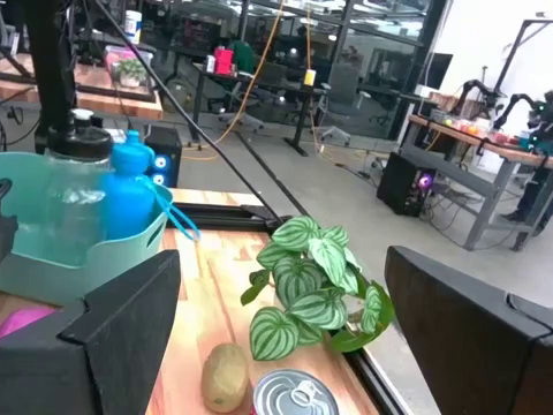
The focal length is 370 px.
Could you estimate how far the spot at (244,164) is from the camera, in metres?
3.74 m

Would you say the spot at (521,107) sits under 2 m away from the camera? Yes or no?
no

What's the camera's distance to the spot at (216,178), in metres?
3.18 m

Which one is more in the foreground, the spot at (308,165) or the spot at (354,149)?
the spot at (308,165)

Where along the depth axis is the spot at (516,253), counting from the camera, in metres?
3.22 m

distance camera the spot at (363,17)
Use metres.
4.71 m

